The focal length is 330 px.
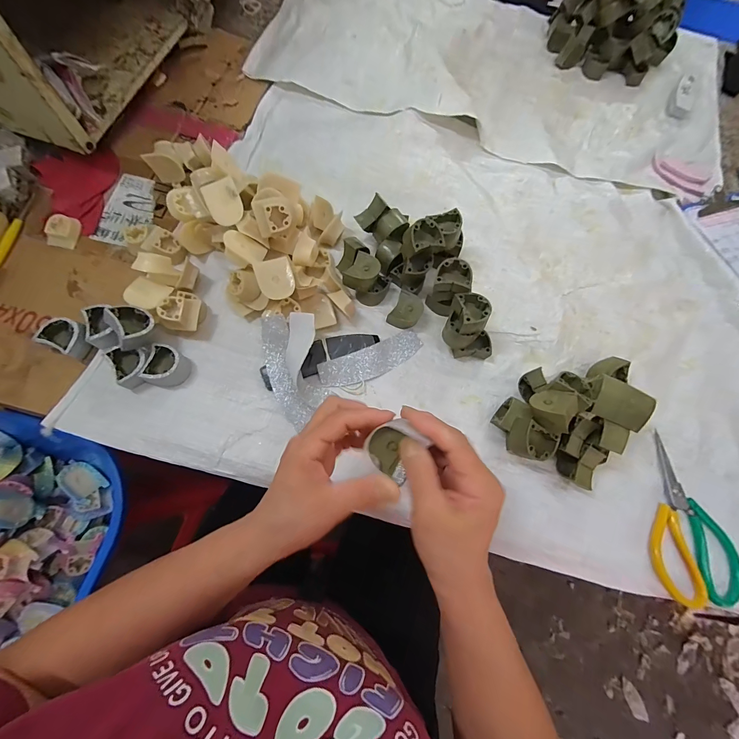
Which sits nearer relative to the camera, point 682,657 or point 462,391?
point 462,391

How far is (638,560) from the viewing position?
1.258 ft

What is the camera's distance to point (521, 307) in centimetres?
48.7

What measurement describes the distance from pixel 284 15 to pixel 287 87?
20.5 centimetres

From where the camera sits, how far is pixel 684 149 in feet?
2.08

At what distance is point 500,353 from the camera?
0.47m

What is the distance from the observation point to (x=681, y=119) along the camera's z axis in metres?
0.66

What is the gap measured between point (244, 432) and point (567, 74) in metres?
0.93

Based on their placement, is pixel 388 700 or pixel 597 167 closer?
pixel 388 700

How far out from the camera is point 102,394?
40.7 cm

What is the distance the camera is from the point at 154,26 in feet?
1.78

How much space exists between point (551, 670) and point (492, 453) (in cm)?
93.9

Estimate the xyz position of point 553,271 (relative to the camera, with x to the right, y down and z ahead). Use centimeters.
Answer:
(28.7, -15.3, 52.1)

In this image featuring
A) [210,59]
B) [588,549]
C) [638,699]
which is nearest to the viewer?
[588,549]

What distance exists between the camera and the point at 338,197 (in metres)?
0.53

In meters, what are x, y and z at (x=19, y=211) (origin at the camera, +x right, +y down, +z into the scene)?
(-0.492, -0.222, 0.469)

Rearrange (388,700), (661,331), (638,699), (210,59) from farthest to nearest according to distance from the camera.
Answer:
(638,699) → (210,59) → (661,331) → (388,700)

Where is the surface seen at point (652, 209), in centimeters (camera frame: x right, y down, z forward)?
(46.8, -26.5, 55.2)

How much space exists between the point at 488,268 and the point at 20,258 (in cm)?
65.9

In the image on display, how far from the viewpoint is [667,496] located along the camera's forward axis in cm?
41.1

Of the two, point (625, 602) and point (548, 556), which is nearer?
point (548, 556)

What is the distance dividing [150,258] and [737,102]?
3.842 feet

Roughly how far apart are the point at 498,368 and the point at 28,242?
0.68 metres
